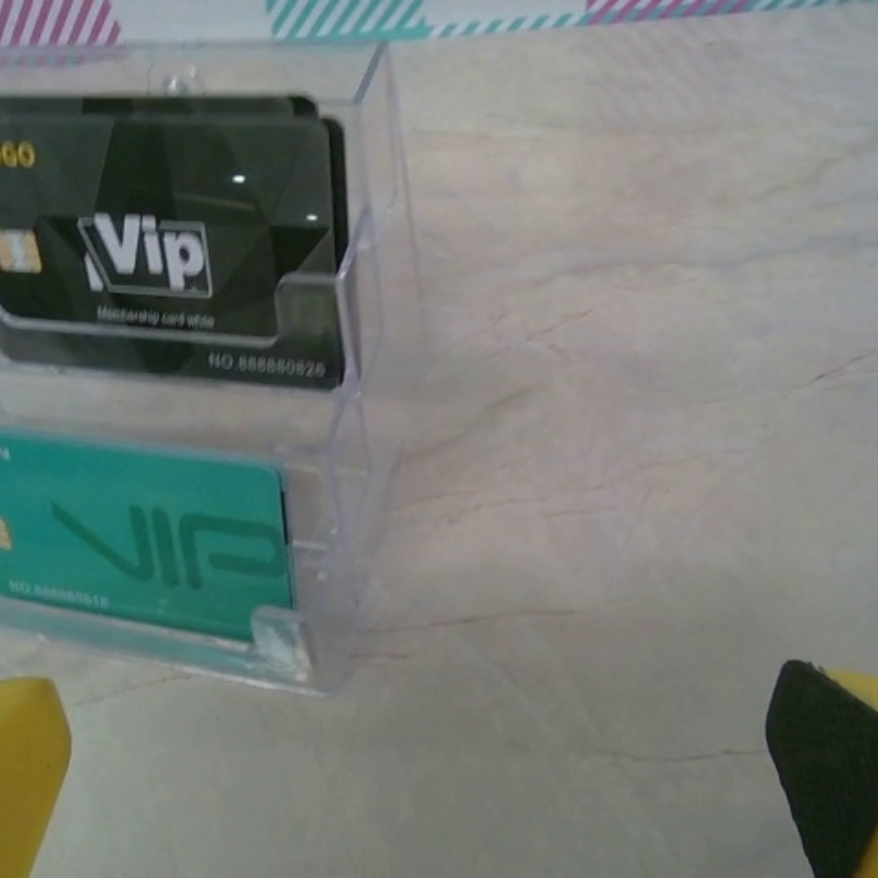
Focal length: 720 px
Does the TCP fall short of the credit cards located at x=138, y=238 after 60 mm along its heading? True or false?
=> True
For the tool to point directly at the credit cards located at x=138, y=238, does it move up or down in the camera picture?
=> Up
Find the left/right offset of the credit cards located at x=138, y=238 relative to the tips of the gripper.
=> Left 59 mm
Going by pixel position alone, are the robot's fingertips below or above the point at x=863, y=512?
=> Below
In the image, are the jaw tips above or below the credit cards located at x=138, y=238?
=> Below
